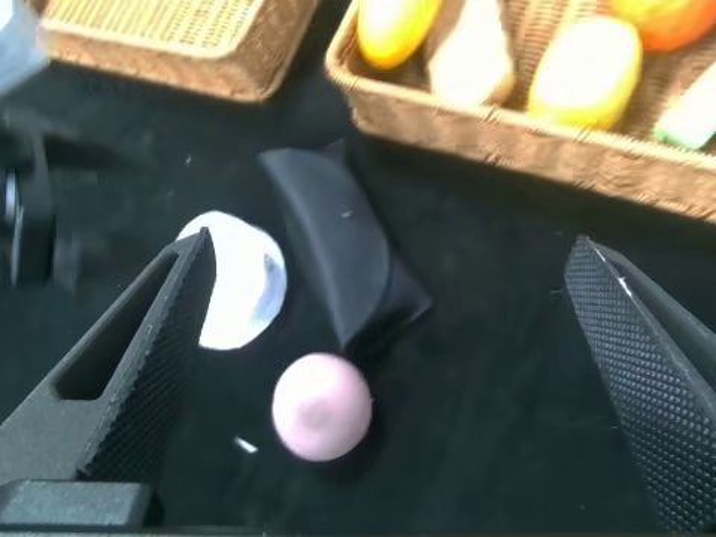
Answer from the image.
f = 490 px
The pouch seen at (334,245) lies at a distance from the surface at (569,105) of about 17.7 cm.
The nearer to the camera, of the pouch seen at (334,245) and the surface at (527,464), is the surface at (527,464).
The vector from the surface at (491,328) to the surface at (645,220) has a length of 12.4 cm.
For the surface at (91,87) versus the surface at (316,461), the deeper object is the surface at (91,87).
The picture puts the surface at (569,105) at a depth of 30.2 cm.
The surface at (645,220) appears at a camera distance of 31.9 cm.
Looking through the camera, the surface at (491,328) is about 33.0 cm away.
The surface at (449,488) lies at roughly 30.9 cm from the camera.
